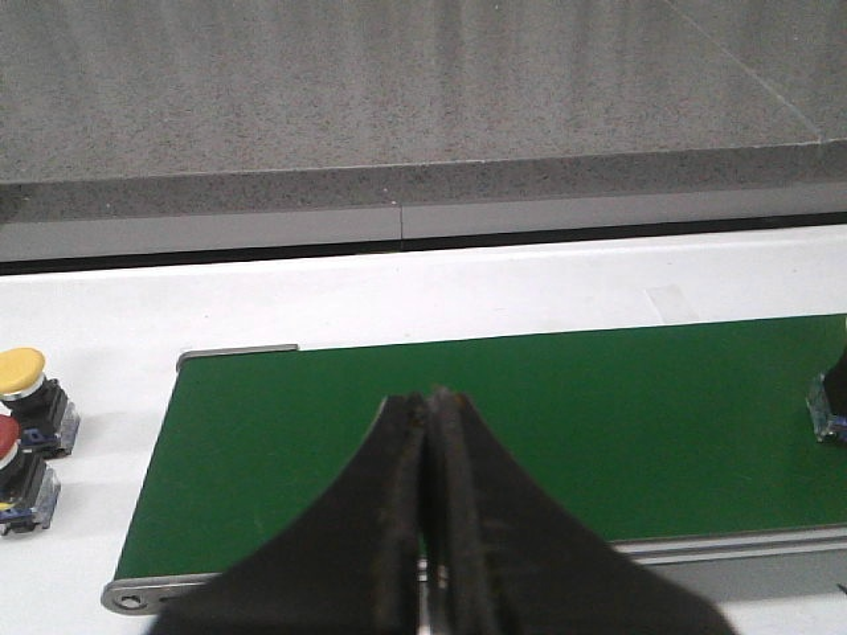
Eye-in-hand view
Prompt: Am I, at my fingertips, closer than 80 cm to the yellow button at x=21, y=364?
Response: Yes

Prompt: Am I, at my fingertips, closer than 20 cm to the red button at x=9, y=430?
Response: No

